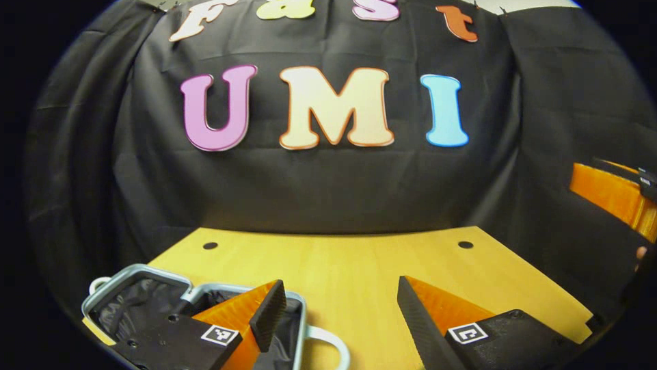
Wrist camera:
Question: State how much farther from the camera pixel column 366, row 231 is than the yellow wooden table located at column 357, row 279.
Answer: 25.2 centimeters, approximately.

Question: how far away is the yellow wooden table located at column 357, row 279 from pixel column 438, row 209
Answer: Around 41.1 centimeters.

Question: What's the range from the camera to pixel column 501, row 252?
Answer: It's roughly 48.5 centimeters from the lens.

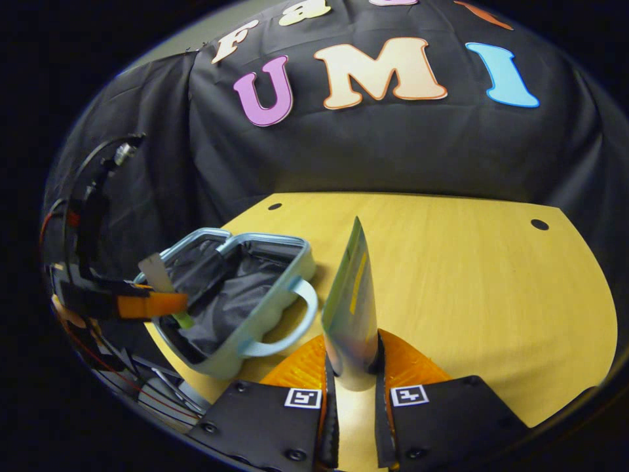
Question: State how much farther from the camera pixel column 240, row 204 is than pixel column 398, row 391.
Answer: 96.5 centimeters, approximately.

Question: how far away is the suitcase handle located at column 287, row 328 from pixel column 260, row 265
Answer: Around 19.4 centimeters.

Question: What's the range from the camera to the suitcase handle located at column 287, row 328?
Answer: It's roughly 30.9 centimeters from the lens.

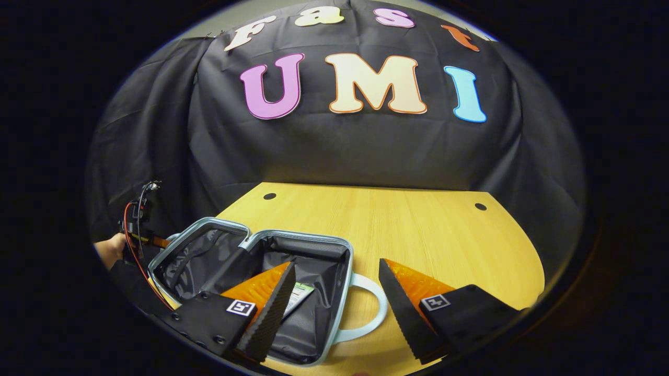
Question: State how much farther from the camera pixel column 439, row 84 is than pixel column 273, row 242.
Answer: 6.5 centimeters, approximately.

Question: how far away is pixel column 211, row 152 from the open suitcase located at column 313, row 245
Answer: Around 78.6 centimeters.

Question: What's the range from the camera to the open suitcase located at column 313, row 245?
Answer: It's roughly 34.1 centimeters from the lens.

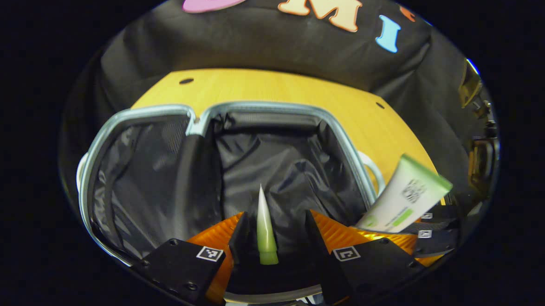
Question: State how much farther from the camera the wooden table located at column 283, row 85 is than pixel column 264, row 195.
Answer: 25.7 centimeters, approximately.

Question: how far away is the small green-white tube located at column 263, row 229 from the wooden table located at column 283, row 85
Answer: Around 48.3 centimeters.

Question: What's the range from the camera to the small green-white tube located at column 263, row 229?
Answer: It's roughly 15.3 centimeters from the lens.

